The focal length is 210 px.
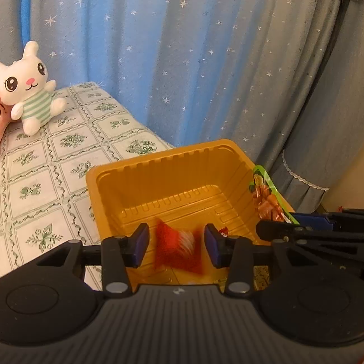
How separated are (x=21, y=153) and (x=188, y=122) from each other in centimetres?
72.3

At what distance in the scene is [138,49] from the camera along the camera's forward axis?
577 millimetres

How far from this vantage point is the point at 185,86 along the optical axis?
71.3cm

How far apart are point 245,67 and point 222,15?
27.8 cm

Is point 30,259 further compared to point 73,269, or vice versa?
point 30,259

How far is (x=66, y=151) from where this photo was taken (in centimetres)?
32.7

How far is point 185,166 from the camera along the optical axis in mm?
285

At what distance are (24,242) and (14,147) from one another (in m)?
0.22

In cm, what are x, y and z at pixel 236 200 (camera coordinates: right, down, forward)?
(7.9, 2.7, 30.0)

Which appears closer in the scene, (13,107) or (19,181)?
(19,181)

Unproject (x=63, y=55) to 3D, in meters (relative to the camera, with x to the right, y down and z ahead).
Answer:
(-0.332, -0.353, 0.436)

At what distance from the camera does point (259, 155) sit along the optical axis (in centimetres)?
123.7

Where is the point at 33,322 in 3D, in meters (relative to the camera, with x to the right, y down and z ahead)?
(-0.040, 0.039, 0.036)

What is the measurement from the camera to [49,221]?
0.782ft

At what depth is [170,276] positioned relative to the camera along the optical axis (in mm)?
225

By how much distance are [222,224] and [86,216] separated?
0.19 meters

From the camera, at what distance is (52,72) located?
452 mm

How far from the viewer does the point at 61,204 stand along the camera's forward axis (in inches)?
10.23

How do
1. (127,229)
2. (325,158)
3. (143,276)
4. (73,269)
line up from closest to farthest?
(73,269) → (143,276) → (127,229) → (325,158)

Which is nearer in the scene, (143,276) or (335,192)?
(143,276)

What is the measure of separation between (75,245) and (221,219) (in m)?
0.23

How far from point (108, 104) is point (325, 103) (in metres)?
0.89

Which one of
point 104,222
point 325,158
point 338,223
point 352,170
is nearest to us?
point 338,223
